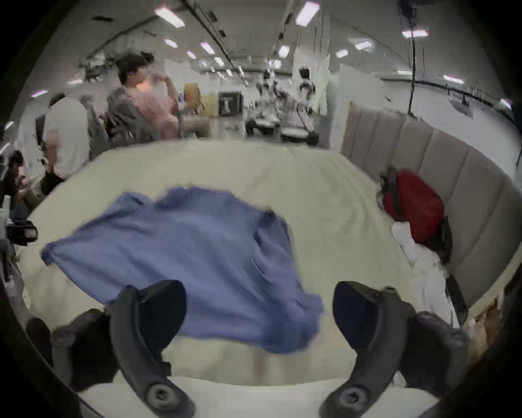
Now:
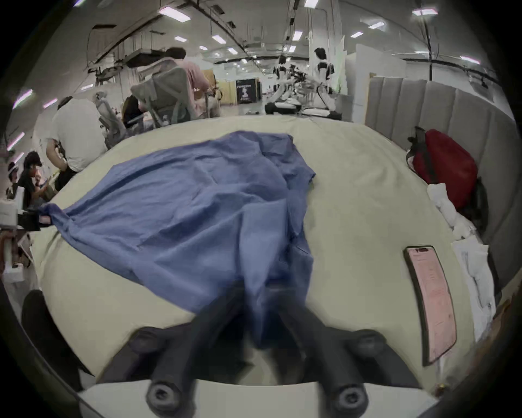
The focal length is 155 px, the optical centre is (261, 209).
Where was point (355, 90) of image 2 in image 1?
[335, 111]
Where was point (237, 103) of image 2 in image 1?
[218, 115]
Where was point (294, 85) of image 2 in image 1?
[275, 103]
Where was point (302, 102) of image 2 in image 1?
[281, 119]
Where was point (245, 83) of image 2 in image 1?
[228, 96]
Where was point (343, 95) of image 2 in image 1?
[322, 116]
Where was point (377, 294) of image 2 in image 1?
[332, 324]
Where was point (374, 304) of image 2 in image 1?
[329, 331]
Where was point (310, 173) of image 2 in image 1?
[284, 223]
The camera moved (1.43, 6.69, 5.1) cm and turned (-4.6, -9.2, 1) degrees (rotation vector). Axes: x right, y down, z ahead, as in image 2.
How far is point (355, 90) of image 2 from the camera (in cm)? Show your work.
In image 1: (335, 111)
Lens distortion: too large to triangulate
Estimated depth ≈ 180.7 cm
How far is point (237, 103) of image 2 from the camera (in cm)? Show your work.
In image 1: (218, 115)
Lens distortion: too large to triangulate
Estimated depth ≈ 596.3 cm
